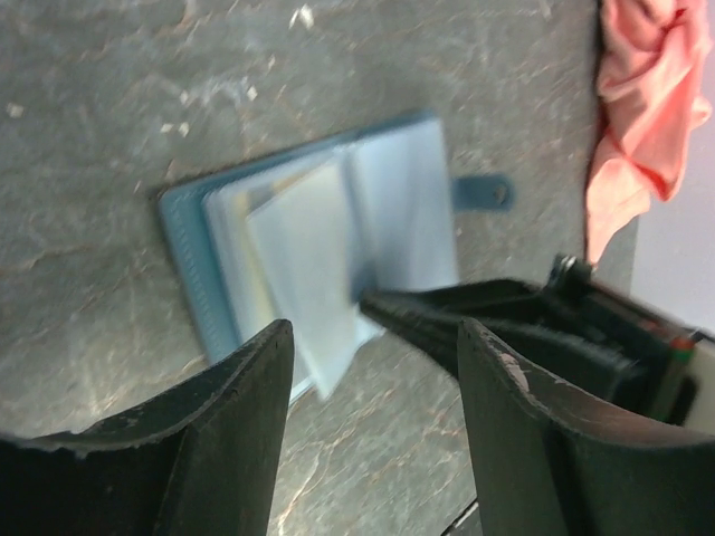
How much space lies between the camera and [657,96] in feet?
1.306

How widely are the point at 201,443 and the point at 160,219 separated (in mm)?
110

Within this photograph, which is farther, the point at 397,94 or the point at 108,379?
the point at 397,94

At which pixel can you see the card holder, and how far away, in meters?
(323, 246), 0.214 meters

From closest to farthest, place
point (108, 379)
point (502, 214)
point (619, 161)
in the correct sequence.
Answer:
1. point (108, 379)
2. point (502, 214)
3. point (619, 161)

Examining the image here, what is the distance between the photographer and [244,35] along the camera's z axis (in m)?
0.177

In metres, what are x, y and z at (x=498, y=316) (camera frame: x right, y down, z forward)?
(0.062, 0.021, 0.210)

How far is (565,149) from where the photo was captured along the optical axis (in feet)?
1.351

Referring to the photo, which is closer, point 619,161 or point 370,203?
point 370,203

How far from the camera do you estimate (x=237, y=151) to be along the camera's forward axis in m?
0.182

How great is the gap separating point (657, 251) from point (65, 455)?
2.517ft

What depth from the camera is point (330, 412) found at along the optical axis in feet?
0.795

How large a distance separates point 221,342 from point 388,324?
0.072m

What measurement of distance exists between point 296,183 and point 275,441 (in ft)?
0.360

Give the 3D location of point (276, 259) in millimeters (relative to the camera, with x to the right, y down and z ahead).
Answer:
(-33, -3, 198)

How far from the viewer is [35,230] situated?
0.140m

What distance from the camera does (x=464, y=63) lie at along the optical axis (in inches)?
11.01

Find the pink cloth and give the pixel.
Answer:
[647, 101]

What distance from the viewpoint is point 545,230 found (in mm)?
406
